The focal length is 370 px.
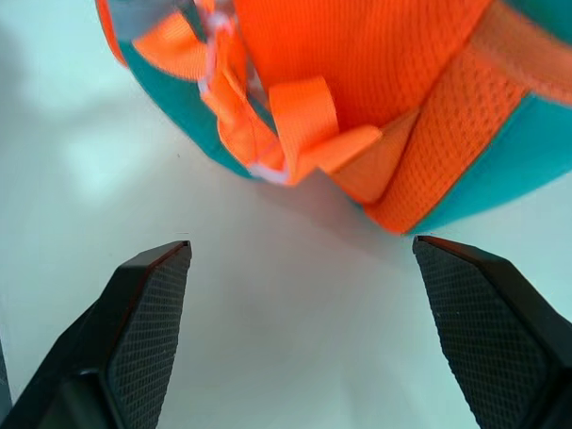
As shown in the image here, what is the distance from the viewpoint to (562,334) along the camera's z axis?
63 millimetres

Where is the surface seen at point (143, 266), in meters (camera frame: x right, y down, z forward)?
(-0.029, 0.011, 0.075)

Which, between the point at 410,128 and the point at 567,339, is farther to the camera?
the point at 410,128

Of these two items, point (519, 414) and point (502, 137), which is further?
point (502, 137)

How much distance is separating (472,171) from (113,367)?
0.324ft

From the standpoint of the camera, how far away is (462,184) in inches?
4.33

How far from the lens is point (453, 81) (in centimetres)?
9.4

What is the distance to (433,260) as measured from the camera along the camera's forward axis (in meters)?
0.095

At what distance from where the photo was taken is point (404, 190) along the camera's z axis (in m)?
0.126

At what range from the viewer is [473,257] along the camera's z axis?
0.259 feet

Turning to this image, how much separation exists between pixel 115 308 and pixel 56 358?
0.011 meters

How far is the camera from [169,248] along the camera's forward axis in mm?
94

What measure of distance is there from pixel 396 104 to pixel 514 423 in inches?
3.14

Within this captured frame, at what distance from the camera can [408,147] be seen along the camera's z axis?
0.113 meters

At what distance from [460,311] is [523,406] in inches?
0.87

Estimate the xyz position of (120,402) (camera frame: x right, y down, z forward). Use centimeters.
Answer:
(-2.7, 3.0, 5.8)

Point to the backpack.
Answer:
(374, 88)
